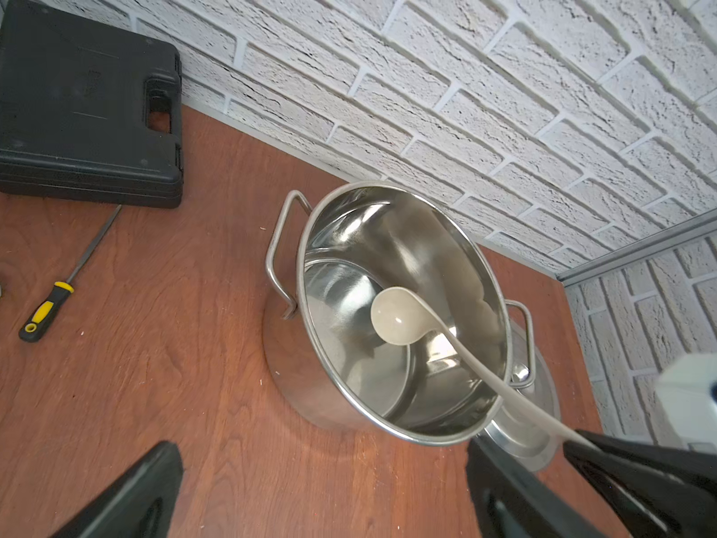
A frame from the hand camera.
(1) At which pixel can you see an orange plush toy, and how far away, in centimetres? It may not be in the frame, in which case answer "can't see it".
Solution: can't see it
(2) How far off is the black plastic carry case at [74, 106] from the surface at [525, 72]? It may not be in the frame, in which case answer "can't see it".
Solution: 58.0cm
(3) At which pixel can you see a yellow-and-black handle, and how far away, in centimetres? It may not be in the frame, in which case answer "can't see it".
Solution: [46, 311], 27.0cm
